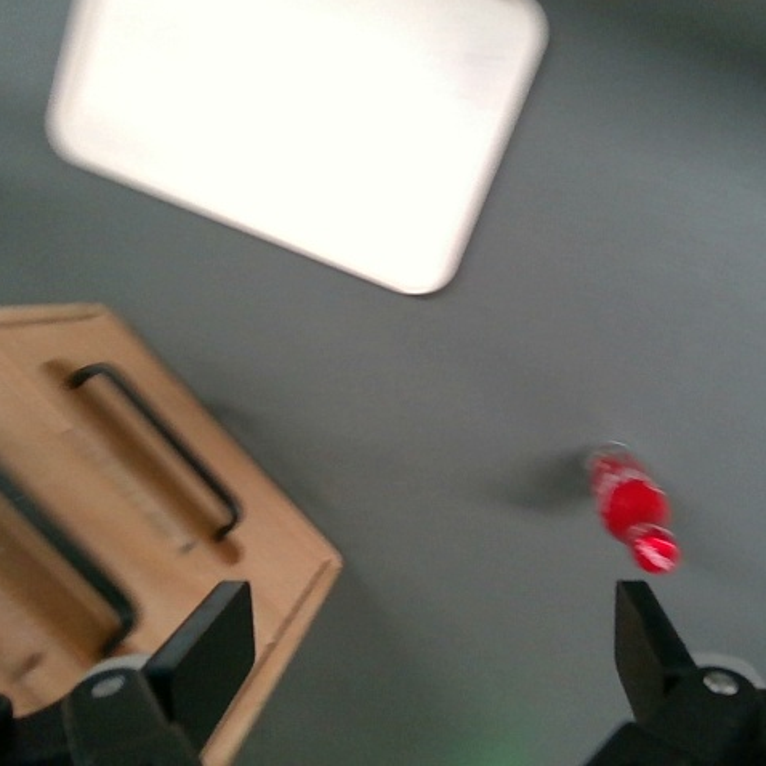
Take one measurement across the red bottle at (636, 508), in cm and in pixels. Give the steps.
Real size ≈ 5.3 cm
Edges: (609, 532), (659, 489)
Size in the image = √((659 − 609)² + (532 − 489)²) = 66 px
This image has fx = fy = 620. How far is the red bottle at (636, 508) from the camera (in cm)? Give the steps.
Distance from the camera = focal length × real size / size in the image = 620 × 5.3 / 66 = 49.8 cm
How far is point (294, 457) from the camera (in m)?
0.613
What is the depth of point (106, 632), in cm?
33.9
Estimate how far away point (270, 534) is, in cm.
55.1
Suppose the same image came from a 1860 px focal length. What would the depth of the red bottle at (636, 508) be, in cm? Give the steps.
Distance from the camera = focal length × real size / size in the image = 1860 × 5.3 / 66 = 149.4 cm
